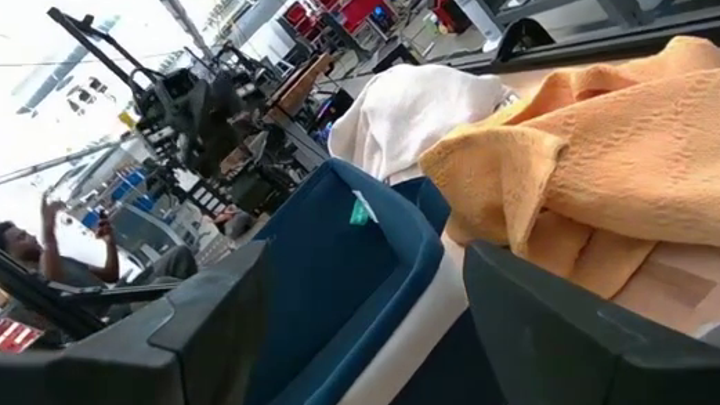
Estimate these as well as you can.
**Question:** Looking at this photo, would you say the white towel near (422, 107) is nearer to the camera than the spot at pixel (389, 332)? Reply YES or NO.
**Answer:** NO

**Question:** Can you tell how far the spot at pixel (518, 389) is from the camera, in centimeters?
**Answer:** roughly 8.4 centimeters

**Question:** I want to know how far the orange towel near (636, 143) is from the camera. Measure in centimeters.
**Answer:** roughly 27.8 centimeters

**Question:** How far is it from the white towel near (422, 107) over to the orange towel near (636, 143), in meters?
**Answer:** roughly 0.312 meters

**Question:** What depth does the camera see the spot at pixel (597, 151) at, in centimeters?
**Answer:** roughly 28.8 centimeters

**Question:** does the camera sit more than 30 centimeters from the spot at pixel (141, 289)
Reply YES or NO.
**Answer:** YES

